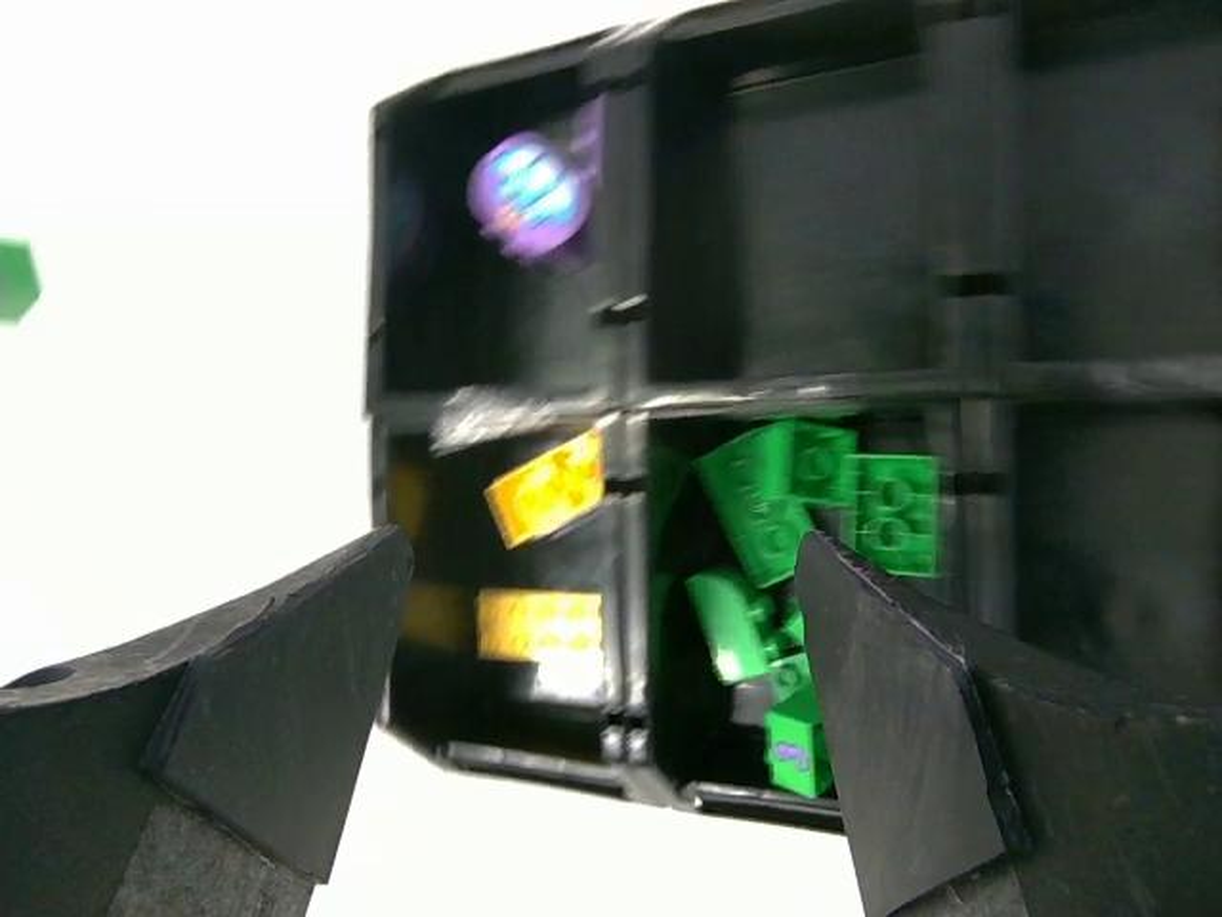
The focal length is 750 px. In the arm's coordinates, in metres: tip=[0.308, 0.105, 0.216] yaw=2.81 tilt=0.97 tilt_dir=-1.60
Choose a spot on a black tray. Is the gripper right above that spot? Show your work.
Black tray: pixel (1007, 266)
Where the gripper would land: (788, 510)
Offset right in the picture ≈ 0.080 m
Offset up in the picture ≈ 0.078 m
Picture right, in the arm's axes = (cos(yaw), sin(yaw)) = (cos(2.81), sin(2.81)) = (-0.946, 0.326)
Picture up, in the arm's axes = (-sin(yaw), cos(yaw)) = (-0.326, -0.946)
Move = offset right · picture right + offset up · picture up = 0.080 · (-0.946, 0.326) + 0.078 · (-0.326, -0.946) = (-0.101, -0.048) m
Target = tip + move = (0.308, 0.105) + (-0.101, -0.048) = (0.207, 0.057) m
Distance to move = √((-0.101)² + (-0.048)²) = 0.112 m
Lined up (within 0.02 m)? 0.112 ≥ 0.02, so no
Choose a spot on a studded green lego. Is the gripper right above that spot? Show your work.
Studded green lego: pixel (20, 276)
Where the gripper would land: (788, 510)
Offset right in the picture ≈ -0.355 m
Offset up in the picture ≈ 0.112 m
Picture right, in the arm's axes = (cos(yaw), sin(yaw)) = (cos(2.81), sin(2.81)) = (-0.946, 0.326)
Picture up, in the arm's axes = (-sin(yaw), cos(yaw)) = (-0.326, -0.946)
Move = offset right · picture right + offset up · picture up = -0.355 · (-0.946, 0.326) + 0.112 · (-0.326, -0.946) = (0.299, -0.222) m
Target = tip + move = (0.308, 0.105) + (0.299, -0.222) = (0.607, -0.117) m
Distance to move = √(0.299² + (-0.222)²) = 0.372 m
Lined up (within 0.02 m)? 0.372 ≥ 0.02, so no
